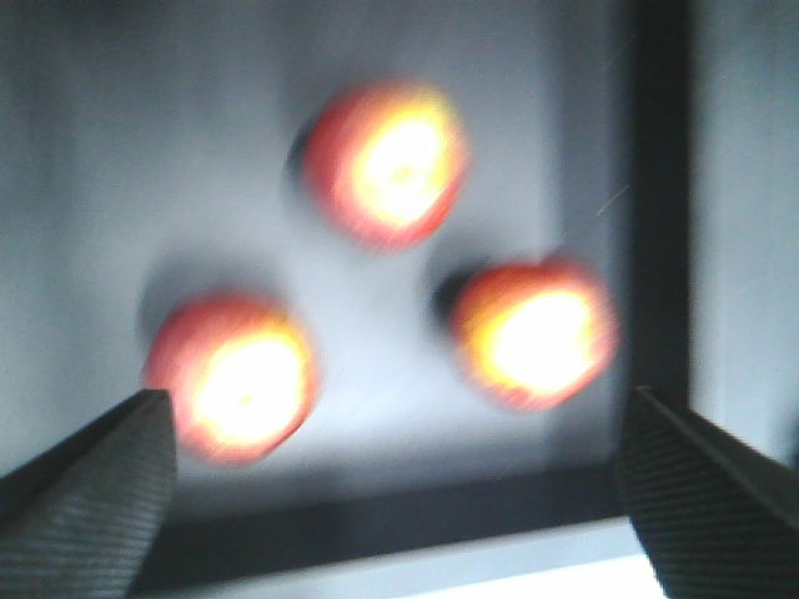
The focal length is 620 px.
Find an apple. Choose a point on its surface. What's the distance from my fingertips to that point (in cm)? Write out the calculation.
Where the fingertips would meet: pixel (397, 433), depth ≈ 12.0 cm
Apple: pixel (231, 358), depth ≈ 24.2 cm
Forward = object depth − fingertip depth = 24.2 − 12.0 = 12.2 cm
Right of the fingertips ≈ -6.5 cm
Down from the fingertips ≈ 0.1 cm
Total distance = √(forward² + right² + down²) = √(12.2² + (-6.5)² + 0.1²) = 13.8 cm
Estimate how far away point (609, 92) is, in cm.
34.9
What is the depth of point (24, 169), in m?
0.290
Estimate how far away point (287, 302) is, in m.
0.326
